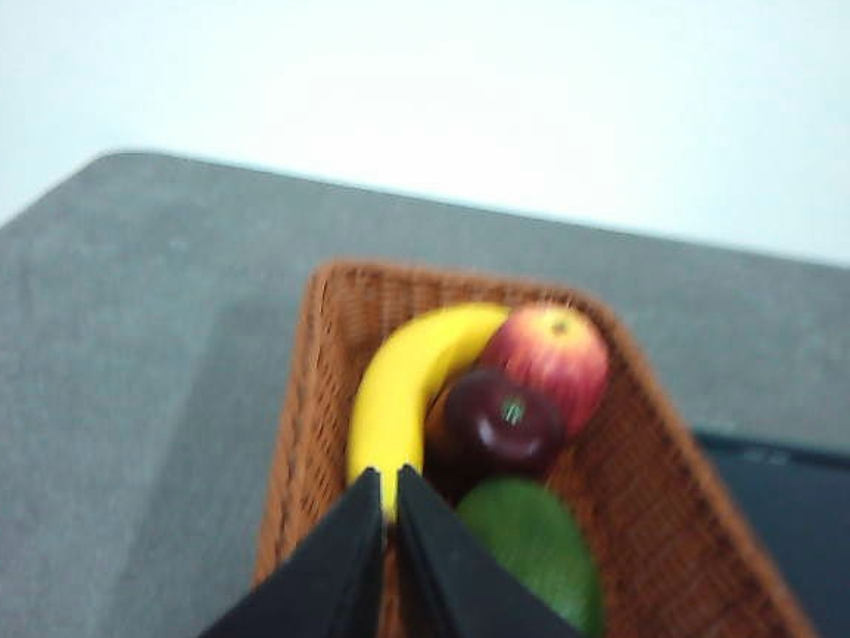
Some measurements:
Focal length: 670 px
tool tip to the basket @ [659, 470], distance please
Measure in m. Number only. 0.238
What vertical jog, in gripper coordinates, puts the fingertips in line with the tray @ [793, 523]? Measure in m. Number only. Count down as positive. 0.163
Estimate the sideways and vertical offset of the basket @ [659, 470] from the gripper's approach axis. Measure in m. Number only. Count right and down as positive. (0.127, 0.106)
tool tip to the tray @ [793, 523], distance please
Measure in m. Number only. 0.345
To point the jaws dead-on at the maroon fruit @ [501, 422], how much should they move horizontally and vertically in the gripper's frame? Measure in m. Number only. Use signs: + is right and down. (0.049, 0.075)
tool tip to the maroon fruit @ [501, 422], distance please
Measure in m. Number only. 0.185
